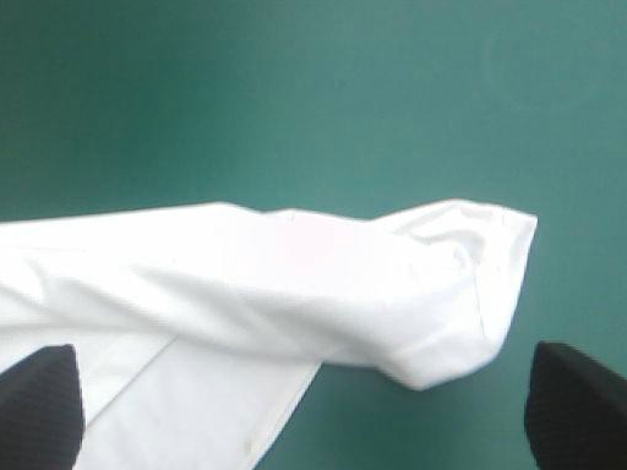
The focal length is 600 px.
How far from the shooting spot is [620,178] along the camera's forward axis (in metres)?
0.30

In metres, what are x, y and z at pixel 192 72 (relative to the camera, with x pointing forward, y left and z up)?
(0.343, 0.069, 0.093)

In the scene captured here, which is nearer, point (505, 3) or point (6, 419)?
point (6, 419)

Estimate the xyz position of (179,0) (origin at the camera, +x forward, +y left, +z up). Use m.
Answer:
(0.355, 0.079, 0.138)

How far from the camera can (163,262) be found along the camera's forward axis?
285mm

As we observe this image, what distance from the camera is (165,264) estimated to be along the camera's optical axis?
283mm

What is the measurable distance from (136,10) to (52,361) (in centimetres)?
29.9

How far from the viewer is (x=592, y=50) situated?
1.055 ft

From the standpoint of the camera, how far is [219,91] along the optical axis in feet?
1.11

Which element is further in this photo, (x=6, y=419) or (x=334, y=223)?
(x=334, y=223)

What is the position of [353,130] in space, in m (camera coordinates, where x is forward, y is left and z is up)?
(0.325, -0.021, 0.056)

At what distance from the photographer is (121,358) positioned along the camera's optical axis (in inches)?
12.11

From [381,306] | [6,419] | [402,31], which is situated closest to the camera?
[6,419]

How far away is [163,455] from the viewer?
0.30 meters

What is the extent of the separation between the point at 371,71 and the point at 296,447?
0.20 meters

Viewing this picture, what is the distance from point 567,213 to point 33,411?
0.881ft

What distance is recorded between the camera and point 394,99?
32.6 cm

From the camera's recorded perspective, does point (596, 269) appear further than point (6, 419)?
Yes

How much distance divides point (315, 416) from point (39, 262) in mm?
160

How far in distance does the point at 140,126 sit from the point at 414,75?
0.507 ft

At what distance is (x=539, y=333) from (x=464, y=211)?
68 millimetres

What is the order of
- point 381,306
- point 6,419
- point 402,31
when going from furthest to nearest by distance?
point 402,31 > point 381,306 > point 6,419

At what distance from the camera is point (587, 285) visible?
0.969 ft
